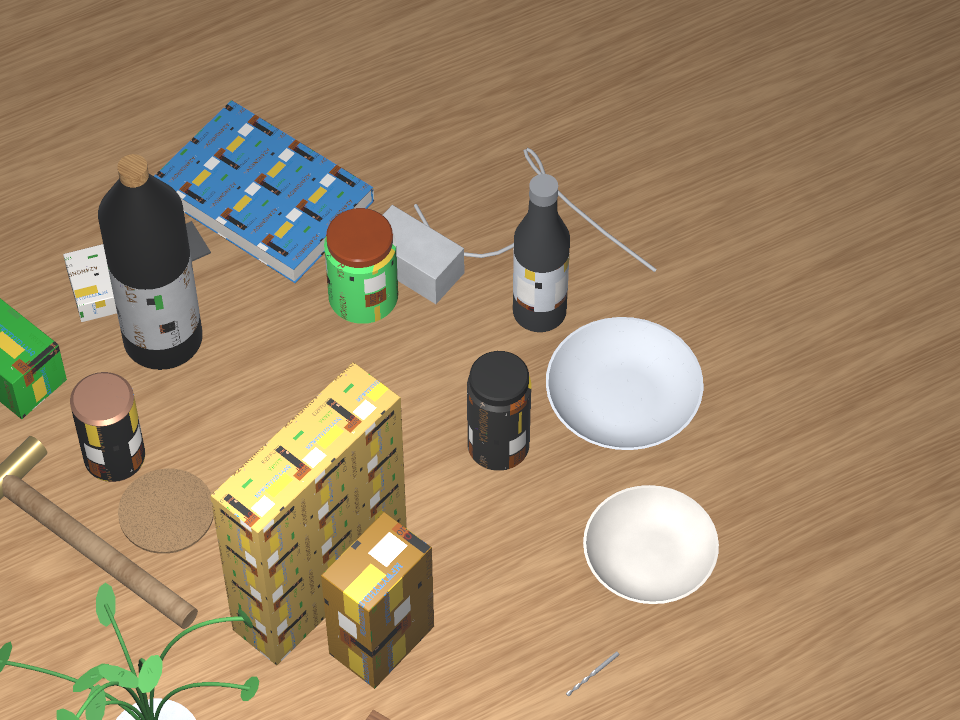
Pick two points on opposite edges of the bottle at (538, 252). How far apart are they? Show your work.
Actual span ~ 5.9 cm
Opposite edges: (514, 252), (569, 254)
Span in the image = sqrt((569 - 514)**2 + (254 - 252)**2) = 55 px
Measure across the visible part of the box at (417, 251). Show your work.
Actual span ~ 6.8 cm
Opposite edges: (400, 281), (432, 229)
Span in the image = sqrt((432 - 400)**2 + (281 - 229)**2) = 61 px
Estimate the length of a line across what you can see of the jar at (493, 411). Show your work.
Actual span ~ 6.5 cm
Opposite edges: (467, 411), (530, 411)
Span in the image = 530 - 467 = 63 px
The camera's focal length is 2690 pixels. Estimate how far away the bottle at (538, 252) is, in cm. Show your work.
Distance = focal length * actual span / span in the image = 2690 * 5.9 / 55 = 288.6 cm
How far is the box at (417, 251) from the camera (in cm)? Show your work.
Distance = focal length * actual span / span in the image = 2690 * 6.8 / 61 = 299.9 cm
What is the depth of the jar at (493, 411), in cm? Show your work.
Distance = focal length * actual span / span in the image = 2690 * 6.5 / 63 = 277.5 cm
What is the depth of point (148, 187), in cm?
272.7
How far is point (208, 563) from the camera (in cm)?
281.6
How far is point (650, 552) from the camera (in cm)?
281.8
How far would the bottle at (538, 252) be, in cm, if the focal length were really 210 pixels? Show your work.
Distance = focal length * actual span / span in the image = 210 * 5.9 / 55 = 22.5 cm
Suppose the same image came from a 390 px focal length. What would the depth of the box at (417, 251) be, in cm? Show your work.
Distance = focal length * actual span / span in the image = 390 * 6.8 / 61 = 43.5 cm
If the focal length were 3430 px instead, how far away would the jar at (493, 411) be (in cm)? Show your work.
Distance = focal length * actual span / span in the image = 3430 * 6.5 / 63 = 353.9 cm
